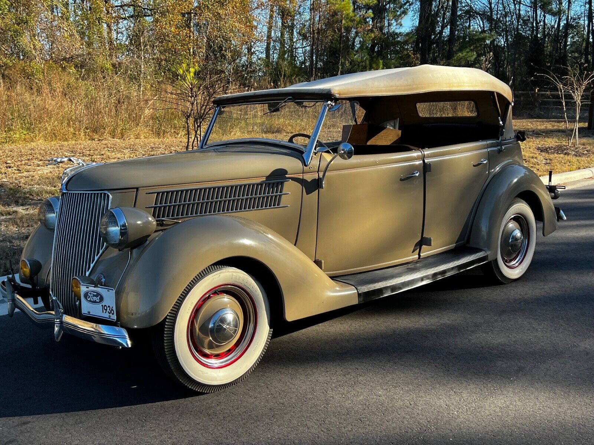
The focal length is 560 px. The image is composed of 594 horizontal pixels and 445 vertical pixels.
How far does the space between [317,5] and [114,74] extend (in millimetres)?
15089

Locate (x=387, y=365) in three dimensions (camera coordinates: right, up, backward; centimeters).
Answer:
(53, -85, -334)

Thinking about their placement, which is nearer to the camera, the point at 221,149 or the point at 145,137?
the point at 221,149

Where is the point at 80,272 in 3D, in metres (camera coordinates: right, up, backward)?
(-1.21, -0.28, -3.16)

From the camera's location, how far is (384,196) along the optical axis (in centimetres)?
401

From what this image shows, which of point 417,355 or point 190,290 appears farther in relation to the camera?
point 417,355

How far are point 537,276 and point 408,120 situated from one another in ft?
6.01

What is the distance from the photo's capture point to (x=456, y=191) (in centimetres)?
452

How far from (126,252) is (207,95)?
22.8 ft

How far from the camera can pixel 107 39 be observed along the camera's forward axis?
1928 cm

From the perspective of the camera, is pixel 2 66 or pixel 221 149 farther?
pixel 2 66

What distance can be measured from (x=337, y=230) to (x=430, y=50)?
32.5m

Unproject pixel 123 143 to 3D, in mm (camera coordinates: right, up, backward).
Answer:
(-3747, 1711, -12172)

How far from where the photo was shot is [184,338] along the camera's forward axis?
2928mm

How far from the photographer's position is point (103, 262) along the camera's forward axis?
3045 mm

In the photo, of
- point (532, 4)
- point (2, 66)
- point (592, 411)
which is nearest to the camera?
point (592, 411)

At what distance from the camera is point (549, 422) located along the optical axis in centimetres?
269

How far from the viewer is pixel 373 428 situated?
2.67 meters

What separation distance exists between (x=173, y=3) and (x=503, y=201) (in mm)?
17777

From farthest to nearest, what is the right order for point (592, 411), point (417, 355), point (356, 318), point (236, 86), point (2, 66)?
point (2, 66)
point (236, 86)
point (356, 318)
point (417, 355)
point (592, 411)

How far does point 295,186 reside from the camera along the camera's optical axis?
3.61 m

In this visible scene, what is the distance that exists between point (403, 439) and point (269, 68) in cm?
2174

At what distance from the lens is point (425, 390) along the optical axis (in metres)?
3.03
